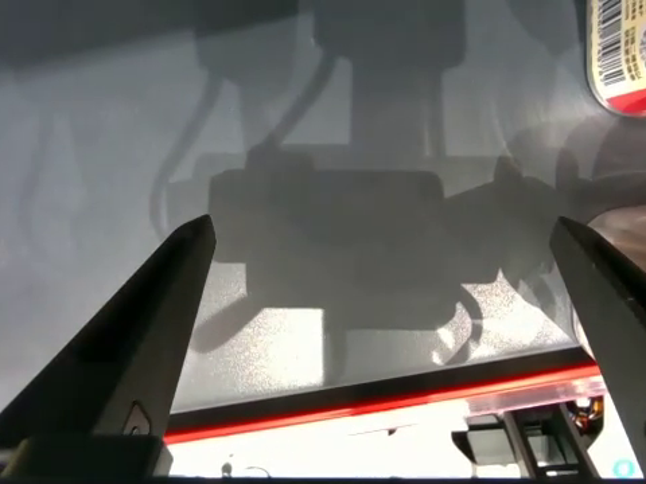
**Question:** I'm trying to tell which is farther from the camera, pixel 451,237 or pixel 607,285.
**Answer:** Pixel 451,237.

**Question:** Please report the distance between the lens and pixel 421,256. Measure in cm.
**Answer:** 15.5 cm.

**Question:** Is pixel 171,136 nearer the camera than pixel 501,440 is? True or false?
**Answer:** True.

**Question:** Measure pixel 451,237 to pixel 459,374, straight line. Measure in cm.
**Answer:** 5.1 cm.

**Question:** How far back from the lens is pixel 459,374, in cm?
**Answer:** 15.8 cm.

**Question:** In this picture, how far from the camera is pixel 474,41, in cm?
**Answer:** 14.4 cm.

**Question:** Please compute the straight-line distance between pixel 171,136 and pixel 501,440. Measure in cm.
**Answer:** 101.0 cm.

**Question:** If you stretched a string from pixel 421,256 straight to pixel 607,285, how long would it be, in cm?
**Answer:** 6.6 cm.

